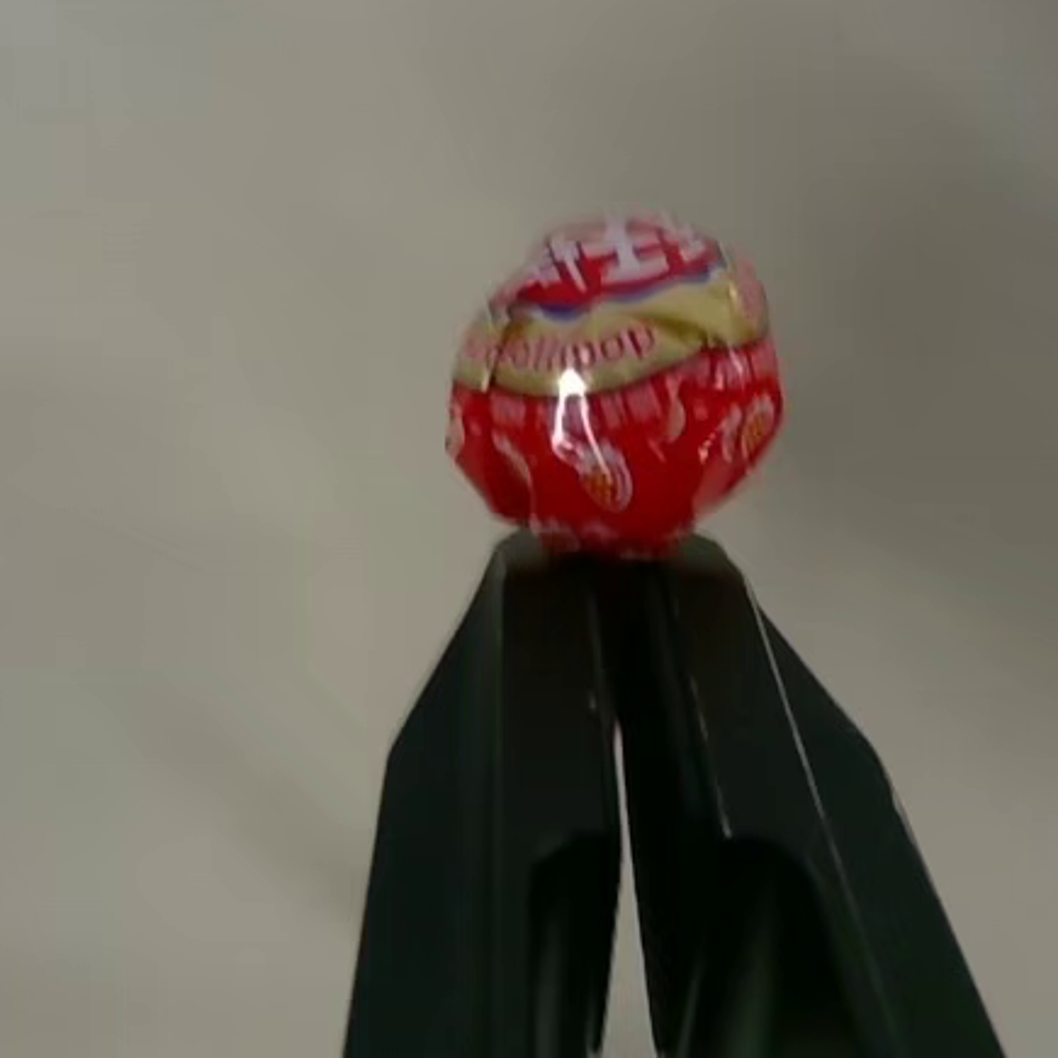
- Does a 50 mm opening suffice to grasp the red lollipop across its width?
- yes
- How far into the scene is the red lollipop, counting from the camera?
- About 77 mm from the camera.
